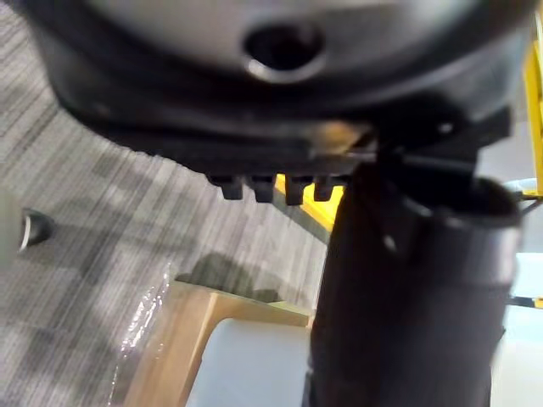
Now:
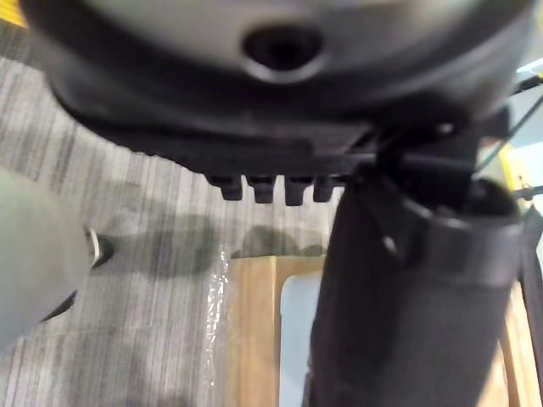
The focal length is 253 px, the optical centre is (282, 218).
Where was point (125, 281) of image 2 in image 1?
[48, 271]
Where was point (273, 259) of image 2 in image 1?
[215, 294]
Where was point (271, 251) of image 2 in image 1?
[221, 284]
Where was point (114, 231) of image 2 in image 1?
[58, 215]
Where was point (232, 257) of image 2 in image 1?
[176, 279]
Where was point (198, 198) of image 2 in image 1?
[163, 208]
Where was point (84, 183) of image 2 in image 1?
[47, 158]
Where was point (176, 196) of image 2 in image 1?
[141, 200]
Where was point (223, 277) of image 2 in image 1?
[158, 298]
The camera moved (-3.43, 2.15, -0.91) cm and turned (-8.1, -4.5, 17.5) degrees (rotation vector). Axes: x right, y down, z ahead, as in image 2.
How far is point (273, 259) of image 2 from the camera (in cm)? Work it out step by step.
In image 1: (215, 294)
Lens distortion: small
With the camera's turn undone = (215, 294) rotated by (8.1, 4.5, -17.5) degrees = (257, 269)
Disparity in x = 257 - 273 = -16 px
Pixels from centre = 257 - 282 = -25 px
Depth = (focal length * move right - pixels from centre * move ahead) / disparity = (253 * (-3.43) - (-25) * (-0.91)) / (-16) = (-867.79 - 22.75) / (-16) = -890.54 / (-16) = 55.7 cm
